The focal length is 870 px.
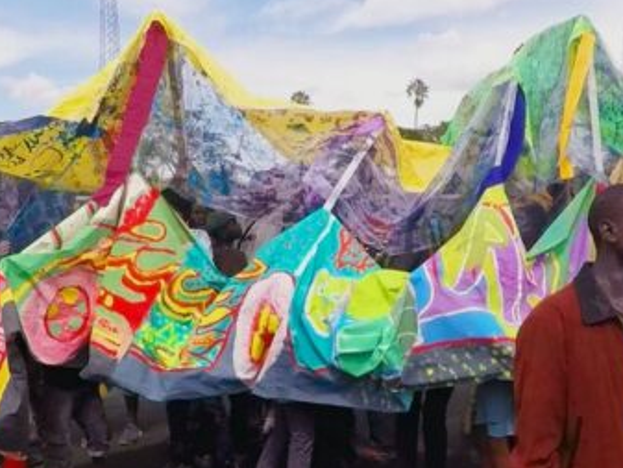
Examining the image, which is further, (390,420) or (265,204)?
(390,420)

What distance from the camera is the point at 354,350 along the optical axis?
435 centimetres

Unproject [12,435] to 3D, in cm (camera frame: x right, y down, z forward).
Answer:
(-158, 107, 465)

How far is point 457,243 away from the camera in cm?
443

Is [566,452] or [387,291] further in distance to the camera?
[387,291]

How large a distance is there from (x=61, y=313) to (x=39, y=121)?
3.62 feet

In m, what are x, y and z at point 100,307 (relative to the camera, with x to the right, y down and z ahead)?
(-1.18, 0.42, 4.94)

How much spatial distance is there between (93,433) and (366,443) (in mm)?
1893

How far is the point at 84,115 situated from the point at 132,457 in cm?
242

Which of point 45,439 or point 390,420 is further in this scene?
point 390,420

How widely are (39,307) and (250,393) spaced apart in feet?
4.13

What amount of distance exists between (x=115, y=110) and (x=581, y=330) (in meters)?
3.51

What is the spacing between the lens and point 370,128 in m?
5.47

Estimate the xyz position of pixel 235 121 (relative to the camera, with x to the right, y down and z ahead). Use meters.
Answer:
(-0.45, -0.67, 5.33)

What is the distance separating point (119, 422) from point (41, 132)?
9.22 ft

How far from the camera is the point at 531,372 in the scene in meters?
2.41

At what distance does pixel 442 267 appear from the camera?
438 cm

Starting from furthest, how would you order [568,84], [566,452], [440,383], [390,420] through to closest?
[390,420]
[568,84]
[440,383]
[566,452]

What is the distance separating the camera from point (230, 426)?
18.2ft

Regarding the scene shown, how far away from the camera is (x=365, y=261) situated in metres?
4.88

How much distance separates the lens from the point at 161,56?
5.15 metres

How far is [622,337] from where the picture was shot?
2.41m

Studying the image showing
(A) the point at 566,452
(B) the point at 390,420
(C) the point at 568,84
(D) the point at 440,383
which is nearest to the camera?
(A) the point at 566,452
